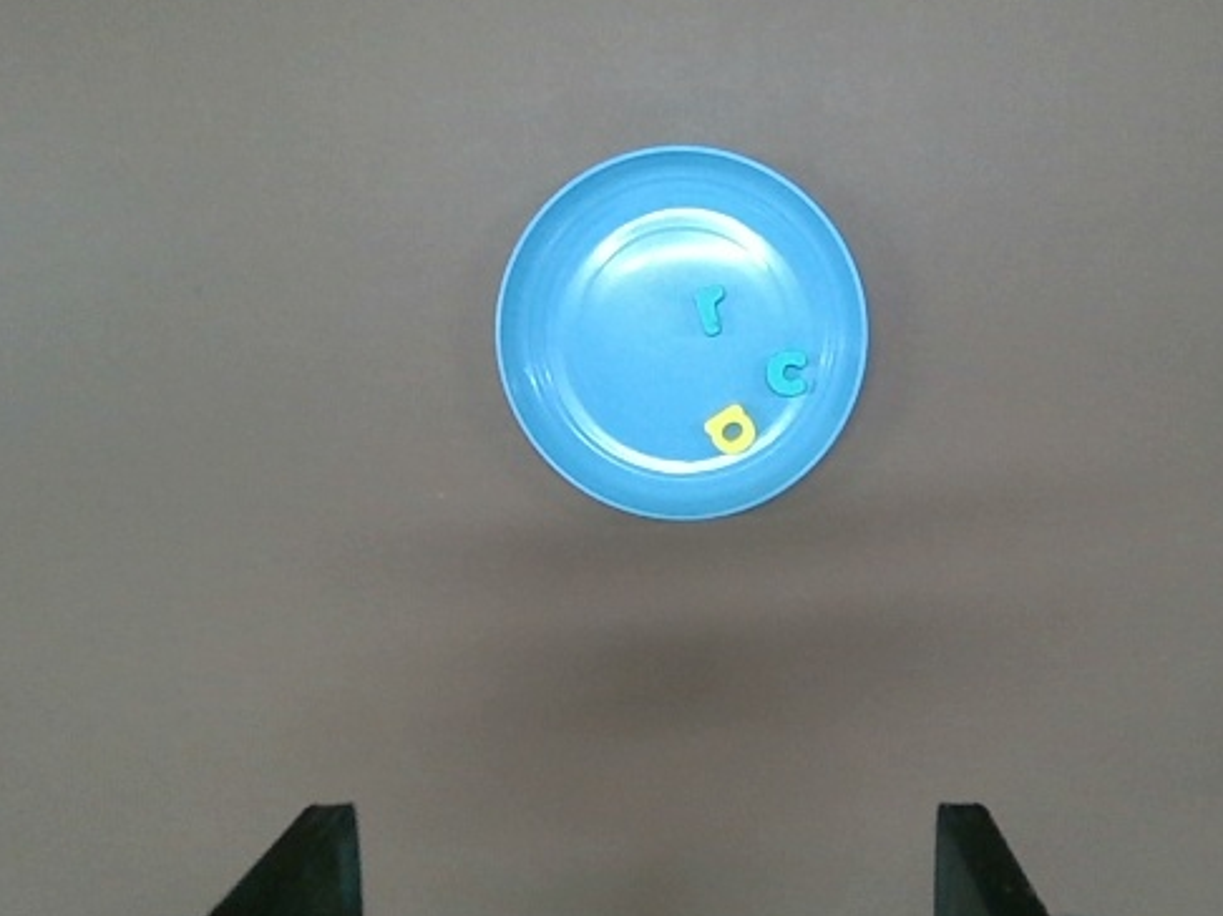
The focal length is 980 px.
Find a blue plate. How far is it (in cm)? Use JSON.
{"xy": [680, 300], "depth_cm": 53.5}
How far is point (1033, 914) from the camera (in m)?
0.117
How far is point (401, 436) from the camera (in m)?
0.553
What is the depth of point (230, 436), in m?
0.554
